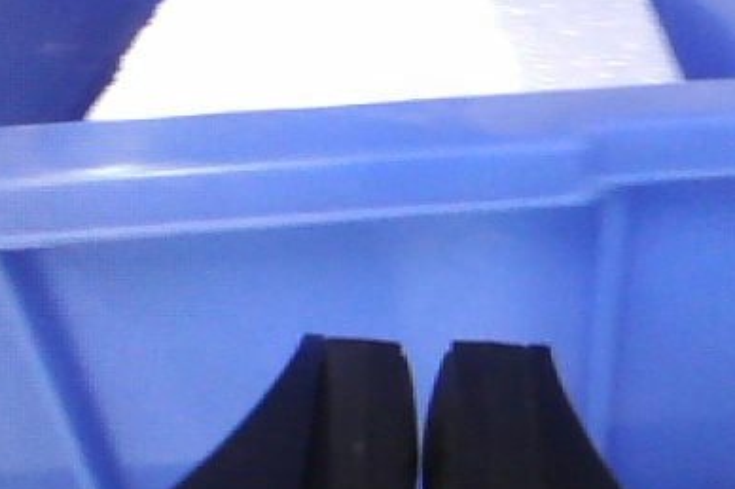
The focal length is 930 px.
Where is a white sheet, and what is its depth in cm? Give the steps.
Position in the image: (398, 31)
Opposite edges: (127, 47), (654, 13)
Span in the image = sqrt((654 - 127)^2 + (47 - 13)^2) = 528 px
Real span ≈ 24.3 cm
Depth = focal length * real span / span in the image = 930 * 24.3 / 528 = 42.8 cm
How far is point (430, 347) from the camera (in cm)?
23.2
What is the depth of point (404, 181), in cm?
17.5
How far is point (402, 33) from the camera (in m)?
0.43
